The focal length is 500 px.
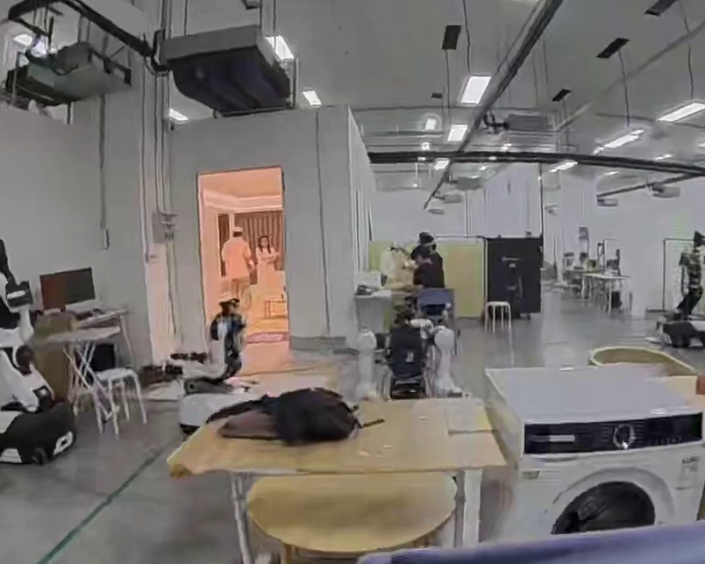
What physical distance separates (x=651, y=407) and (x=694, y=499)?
34.6 cm

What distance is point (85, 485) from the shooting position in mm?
2604

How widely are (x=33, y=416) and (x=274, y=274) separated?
3.993 meters

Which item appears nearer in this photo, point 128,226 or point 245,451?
point 245,451

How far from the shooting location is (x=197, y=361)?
352.2 cm

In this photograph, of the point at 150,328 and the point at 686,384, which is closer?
the point at 686,384

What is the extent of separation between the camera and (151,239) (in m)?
5.785

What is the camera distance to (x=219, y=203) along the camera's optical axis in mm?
6653

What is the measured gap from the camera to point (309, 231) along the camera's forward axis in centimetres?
621.3

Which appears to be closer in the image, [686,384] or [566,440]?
[566,440]

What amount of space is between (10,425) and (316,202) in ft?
14.205

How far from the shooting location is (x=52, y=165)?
16.337 feet

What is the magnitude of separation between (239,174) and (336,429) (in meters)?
5.383

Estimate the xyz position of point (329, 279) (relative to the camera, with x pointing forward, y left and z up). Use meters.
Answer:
(6.234, 0.290, 0.036)

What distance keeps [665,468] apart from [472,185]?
723.3 centimetres

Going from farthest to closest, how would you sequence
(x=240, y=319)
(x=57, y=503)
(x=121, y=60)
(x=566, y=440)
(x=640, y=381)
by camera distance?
(x=121, y=60)
(x=240, y=319)
(x=57, y=503)
(x=640, y=381)
(x=566, y=440)

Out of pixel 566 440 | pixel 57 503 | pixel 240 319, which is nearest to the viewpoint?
pixel 566 440

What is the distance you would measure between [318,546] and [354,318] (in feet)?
16.028

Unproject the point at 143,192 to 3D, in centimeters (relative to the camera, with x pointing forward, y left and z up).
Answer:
(562.4, 248.2, 111.9)

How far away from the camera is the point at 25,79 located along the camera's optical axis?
442.9cm

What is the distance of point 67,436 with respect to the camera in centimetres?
306.6

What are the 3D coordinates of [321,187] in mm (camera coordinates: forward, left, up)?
(6163, 386, 1184)

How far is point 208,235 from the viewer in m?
6.472
